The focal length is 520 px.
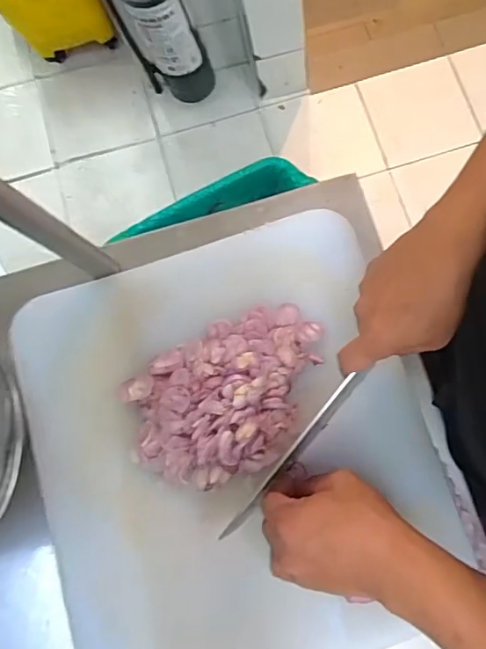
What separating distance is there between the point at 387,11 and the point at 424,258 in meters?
1.627

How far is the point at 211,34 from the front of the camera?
1.385 metres

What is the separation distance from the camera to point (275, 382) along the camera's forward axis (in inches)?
18.82

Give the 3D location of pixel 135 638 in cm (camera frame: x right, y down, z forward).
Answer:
(-8.1, 25.4, 45.9)

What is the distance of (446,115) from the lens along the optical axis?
139.3 centimetres

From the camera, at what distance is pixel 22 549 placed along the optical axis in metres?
0.547

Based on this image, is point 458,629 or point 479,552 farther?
point 479,552

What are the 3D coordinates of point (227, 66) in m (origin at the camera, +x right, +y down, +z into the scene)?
(-0.034, -0.750, 1.489)

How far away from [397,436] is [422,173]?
107.2 cm

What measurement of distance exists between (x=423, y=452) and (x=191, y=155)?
4.065 feet

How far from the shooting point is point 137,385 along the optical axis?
503 millimetres

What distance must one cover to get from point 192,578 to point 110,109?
4.597 feet

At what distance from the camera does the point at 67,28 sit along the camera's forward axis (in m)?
1.414

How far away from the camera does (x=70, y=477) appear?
20.28 inches

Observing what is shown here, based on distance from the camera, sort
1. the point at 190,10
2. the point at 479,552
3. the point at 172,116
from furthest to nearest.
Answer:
the point at 172,116, the point at 190,10, the point at 479,552

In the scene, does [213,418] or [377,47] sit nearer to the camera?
[213,418]

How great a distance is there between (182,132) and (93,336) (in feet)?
3.608

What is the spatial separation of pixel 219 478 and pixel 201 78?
1.187 m

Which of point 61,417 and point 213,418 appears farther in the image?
point 61,417

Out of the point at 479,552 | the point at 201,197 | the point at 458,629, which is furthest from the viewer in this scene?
the point at 201,197

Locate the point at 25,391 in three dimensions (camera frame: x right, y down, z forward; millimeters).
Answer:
(-194, 60, 533)

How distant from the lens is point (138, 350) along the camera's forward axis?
53.4cm

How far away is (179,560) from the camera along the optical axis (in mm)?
479
